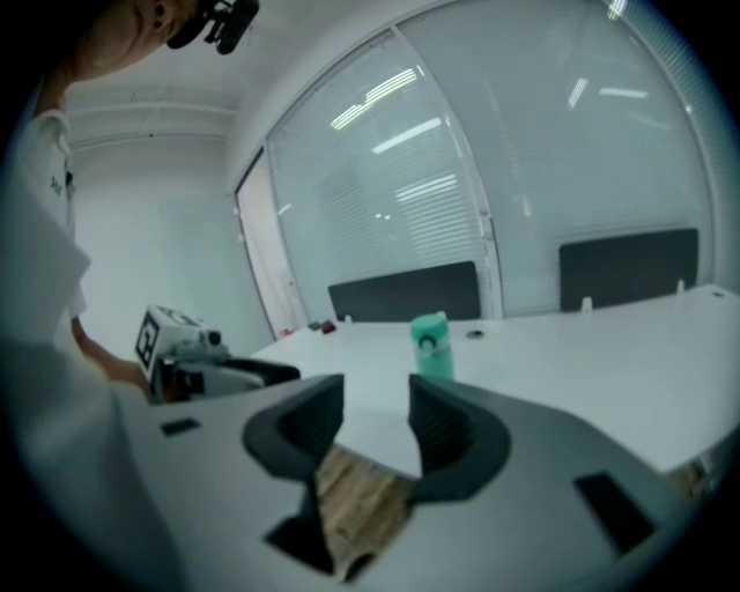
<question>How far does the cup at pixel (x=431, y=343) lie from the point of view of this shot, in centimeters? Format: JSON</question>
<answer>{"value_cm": 22.4}</answer>
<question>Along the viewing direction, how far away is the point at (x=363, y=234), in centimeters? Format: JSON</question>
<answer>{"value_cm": 84.1}</answer>
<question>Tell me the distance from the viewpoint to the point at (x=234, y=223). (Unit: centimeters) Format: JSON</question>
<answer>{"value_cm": 167.8}</answer>
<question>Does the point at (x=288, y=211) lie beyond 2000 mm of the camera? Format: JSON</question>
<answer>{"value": false}</answer>
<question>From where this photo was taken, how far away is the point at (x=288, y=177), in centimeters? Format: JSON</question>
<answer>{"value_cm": 104.6}</answer>
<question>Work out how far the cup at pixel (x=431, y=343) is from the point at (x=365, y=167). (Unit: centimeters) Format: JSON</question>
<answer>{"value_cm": 84.8}</answer>
